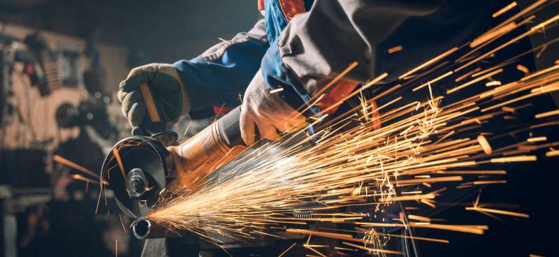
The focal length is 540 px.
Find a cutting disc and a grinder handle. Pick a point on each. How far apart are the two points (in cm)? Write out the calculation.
Cutting disc: at (136, 174), depth ≈ 82.6 cm
Grinder handle: at (151, 112), depth ≈ 99.0 cm
Offset in the image plane ≈ 9.9 cm
Depth offset = 99.0 − 82.6 = 16.4 cm
Straight-line distance = √(offset in the image plane² + depth offset²) = √(9.9² + 16.4²) = 19.2 cm
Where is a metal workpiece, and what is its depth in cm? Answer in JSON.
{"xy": [151, 230], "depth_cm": 74.6}
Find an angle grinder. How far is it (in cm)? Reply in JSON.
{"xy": [167, 159], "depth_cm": 83.4}
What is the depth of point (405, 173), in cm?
75.9
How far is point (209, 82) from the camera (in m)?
1.09
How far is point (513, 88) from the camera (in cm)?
71.7
